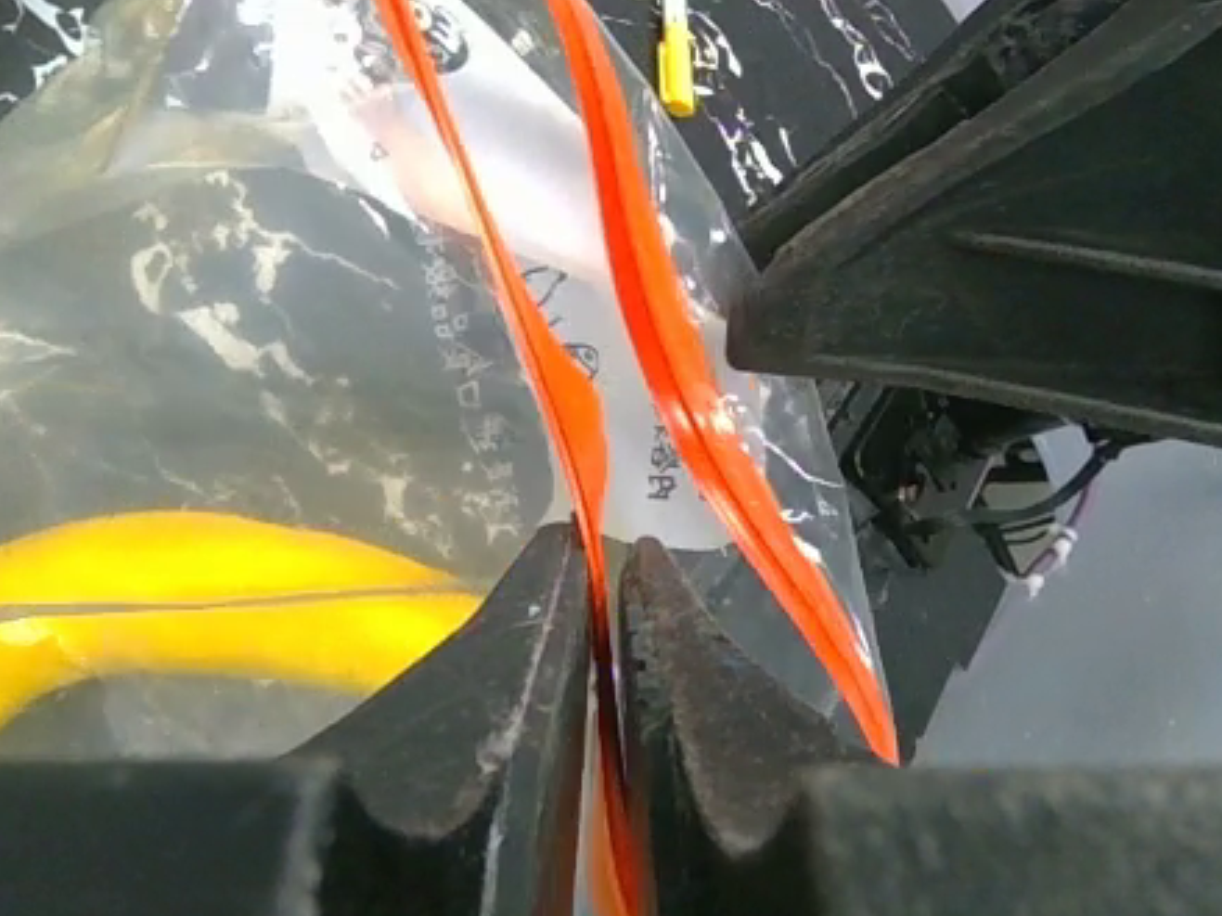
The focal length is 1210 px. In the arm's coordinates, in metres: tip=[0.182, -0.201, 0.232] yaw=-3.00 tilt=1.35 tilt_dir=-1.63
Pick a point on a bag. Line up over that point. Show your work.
Bag: at (132, 396)
Going straight down, the gripper lands at: (40, 728)
Offset right in the picture ~ -0.019 m, after correcting for the viewing angle (in raw pixels, the point is right of the landing spot)
Offset up in the picture ~ 0.057 m
Picture right, in the arm's axes = (cos(yaw), sin(yaw)) = (cos(-3.00), sin(-3.00)) = (-0.990, -0.141)
Picture up, in the arm's axes = (-sin(yaw), cos(yaw)) = (0.141, -0.990)
Move = offset right * picture right + offset up * picture up = -0.019 * (-0.990, -0.141) + 0.057 * (0.141, -0.990) = (0.027, -0.054) m
Goal = tip + move = (0.182, -0.201) + (0.027, -0.054) = (0.209, -0.255) m
Distance to move = sqrt(0.027**2 + (-0.054)**2) = 0.060 m
Lined up before moving (within 0.02 m)? 0.060 >= 0.02, so no
